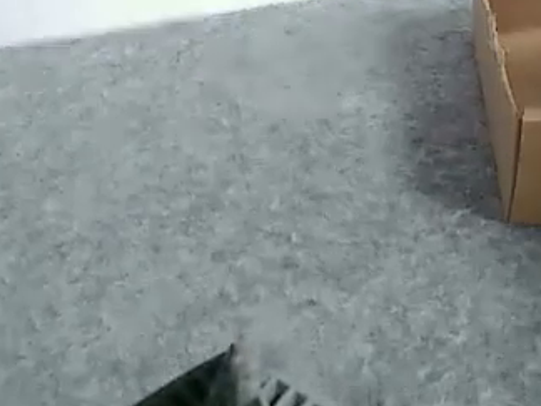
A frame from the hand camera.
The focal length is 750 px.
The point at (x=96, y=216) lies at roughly 0.331 m from the camera.
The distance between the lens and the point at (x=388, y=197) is 0.312 m.
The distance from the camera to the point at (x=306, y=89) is 0.385 m.
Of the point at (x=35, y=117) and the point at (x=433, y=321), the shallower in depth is the point at (x=433, y=321).
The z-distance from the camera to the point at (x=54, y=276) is 0.305 m.
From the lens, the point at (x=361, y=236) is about 0.297 m away.
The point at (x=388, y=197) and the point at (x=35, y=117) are 0.198 m apart.
